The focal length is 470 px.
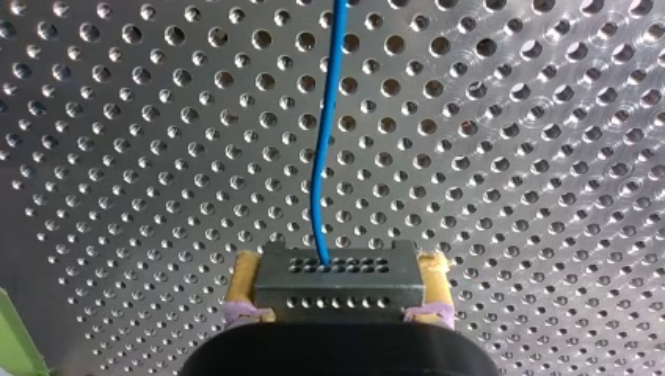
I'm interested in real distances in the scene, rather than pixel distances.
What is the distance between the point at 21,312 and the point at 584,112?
0.39m

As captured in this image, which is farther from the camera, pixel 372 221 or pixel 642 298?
pixel 642 298

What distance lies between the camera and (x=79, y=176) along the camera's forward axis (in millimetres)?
266

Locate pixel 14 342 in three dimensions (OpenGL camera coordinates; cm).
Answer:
(-24.8, -11.0, -36.6)

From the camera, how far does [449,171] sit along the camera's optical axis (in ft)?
0.81

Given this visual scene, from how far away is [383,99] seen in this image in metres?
0.23

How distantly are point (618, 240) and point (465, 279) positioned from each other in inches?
3.46

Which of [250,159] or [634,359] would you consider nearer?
[250,159]

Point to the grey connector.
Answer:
[337, 281]

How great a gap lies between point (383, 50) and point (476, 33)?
0.04 m

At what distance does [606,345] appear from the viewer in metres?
0.33

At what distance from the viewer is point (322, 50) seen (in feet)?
0.70

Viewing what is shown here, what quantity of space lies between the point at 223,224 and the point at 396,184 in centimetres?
10.5

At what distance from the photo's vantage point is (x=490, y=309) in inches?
12.17

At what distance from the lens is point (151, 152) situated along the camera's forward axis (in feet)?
0.83

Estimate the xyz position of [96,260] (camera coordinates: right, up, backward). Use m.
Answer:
(-0.153, -0.038, -0.305)

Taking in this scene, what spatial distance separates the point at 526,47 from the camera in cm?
21.4

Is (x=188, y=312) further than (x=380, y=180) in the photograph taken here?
Yes
